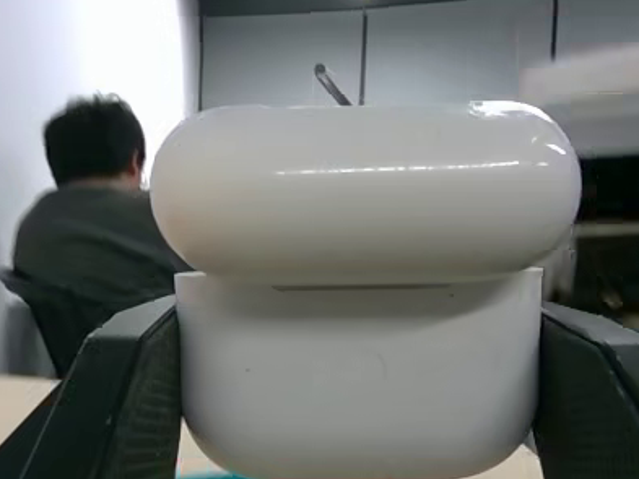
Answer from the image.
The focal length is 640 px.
Question: At which pixel can you see the white case, and how far away, in m?
Answer: x=360, y=327, 0.09 m

Question: Could you check if pixel x=348, y=241 is closer to the camera than 0.04 m? Answer yes or no.
Answer: No

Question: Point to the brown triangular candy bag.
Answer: Not in the image

Question: please estimate depth for pixel x=374, y=221
[m] Roughly is fine.
Answer: 0.08 m

